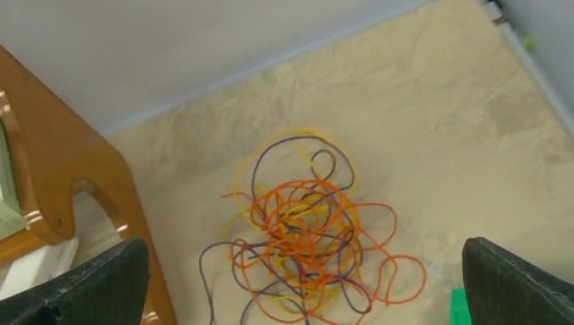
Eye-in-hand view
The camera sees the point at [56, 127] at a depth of 40.3 cm.
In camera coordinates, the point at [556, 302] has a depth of 9.2 cm.
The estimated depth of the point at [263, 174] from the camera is 49.6 cm.
